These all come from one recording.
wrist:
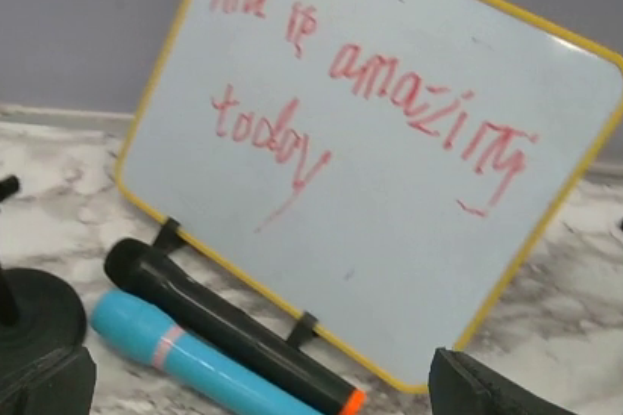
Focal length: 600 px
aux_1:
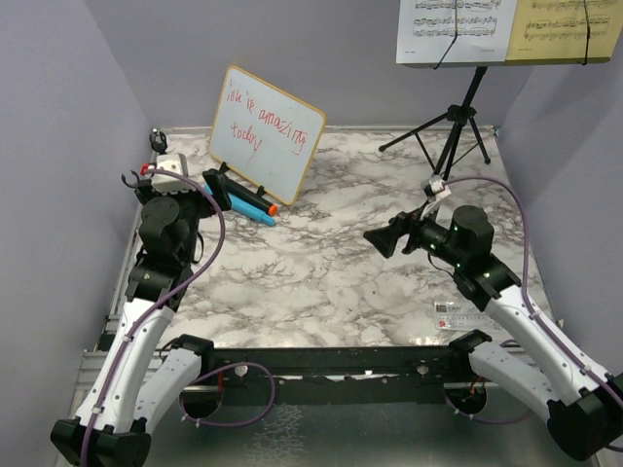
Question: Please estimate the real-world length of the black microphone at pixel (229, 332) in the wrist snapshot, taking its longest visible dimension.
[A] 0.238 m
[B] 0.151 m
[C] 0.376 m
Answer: A

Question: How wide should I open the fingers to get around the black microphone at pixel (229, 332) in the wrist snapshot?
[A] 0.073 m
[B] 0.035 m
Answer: B

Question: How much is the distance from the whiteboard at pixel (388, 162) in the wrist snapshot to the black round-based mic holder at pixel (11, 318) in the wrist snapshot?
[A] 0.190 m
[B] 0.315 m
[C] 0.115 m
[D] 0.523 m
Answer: B

